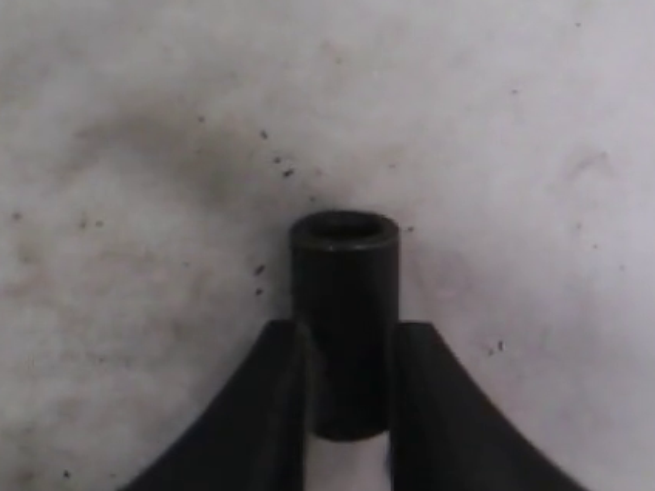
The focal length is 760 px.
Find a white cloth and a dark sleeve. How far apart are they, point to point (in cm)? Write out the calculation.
White cloth: pixel (580, 57), depth ≈ 15.0 cm
Dark sleeve: pixel (346, 291), depth ≈ 11.5 cm
Offset in the image plane ≈ 6.1 cm
Depth offset = 15.0 - 11.5 = 3.5 cm
Straight-line distance = √(offset in the image plane² + depth offset²) = √(6.1² + 3.5²) = 7.0 cm
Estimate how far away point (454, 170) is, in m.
0.142
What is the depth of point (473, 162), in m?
0.143
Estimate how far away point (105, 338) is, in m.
0.119
